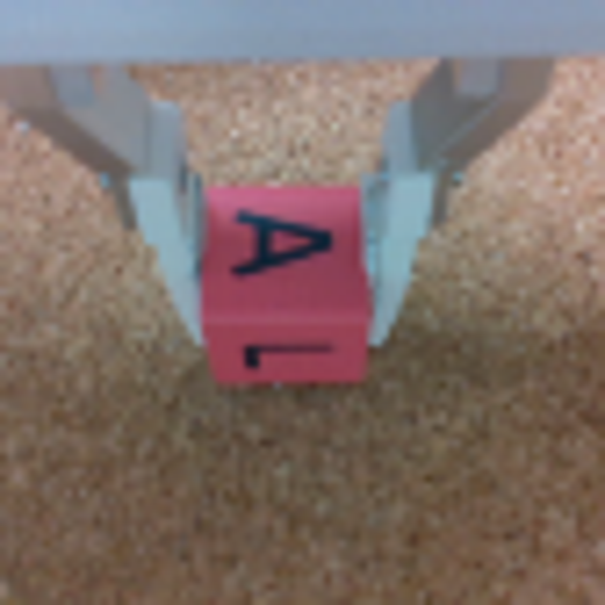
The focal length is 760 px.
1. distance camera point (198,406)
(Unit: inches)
About 7.0 in.
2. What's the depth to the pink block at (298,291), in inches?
About 6.2 in.
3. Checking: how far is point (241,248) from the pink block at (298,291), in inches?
About 0.7 in.
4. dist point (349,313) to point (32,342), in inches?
About 3.4 in.
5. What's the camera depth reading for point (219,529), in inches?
About 6.5 in.
